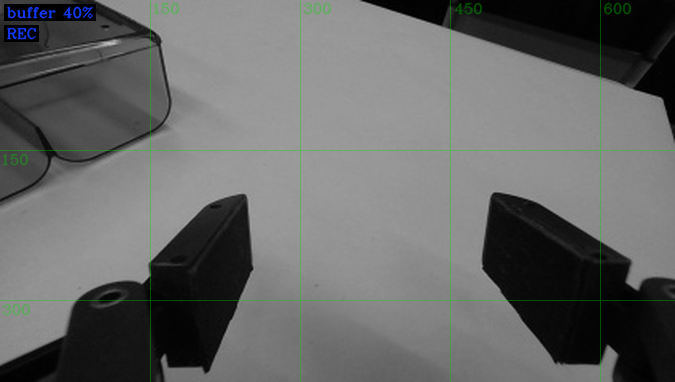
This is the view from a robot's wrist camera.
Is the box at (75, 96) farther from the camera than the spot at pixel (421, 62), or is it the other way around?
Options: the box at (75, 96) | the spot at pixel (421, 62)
the spot at pixel (421, 62)
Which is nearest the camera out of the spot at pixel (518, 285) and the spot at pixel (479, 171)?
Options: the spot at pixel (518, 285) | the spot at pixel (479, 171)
the spot at pixel (518, 285)
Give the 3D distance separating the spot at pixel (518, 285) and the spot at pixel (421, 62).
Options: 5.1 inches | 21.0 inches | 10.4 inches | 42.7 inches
10.4 inches
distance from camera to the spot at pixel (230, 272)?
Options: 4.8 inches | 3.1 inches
3.1 inches
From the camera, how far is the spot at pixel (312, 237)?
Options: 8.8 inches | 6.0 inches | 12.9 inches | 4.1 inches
6.0 inches
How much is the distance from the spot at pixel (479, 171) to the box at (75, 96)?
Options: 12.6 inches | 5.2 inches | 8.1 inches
8.1 inches
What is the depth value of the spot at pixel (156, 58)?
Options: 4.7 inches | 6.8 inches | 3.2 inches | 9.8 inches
6.8 inches
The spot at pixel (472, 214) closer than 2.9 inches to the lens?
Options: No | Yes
No
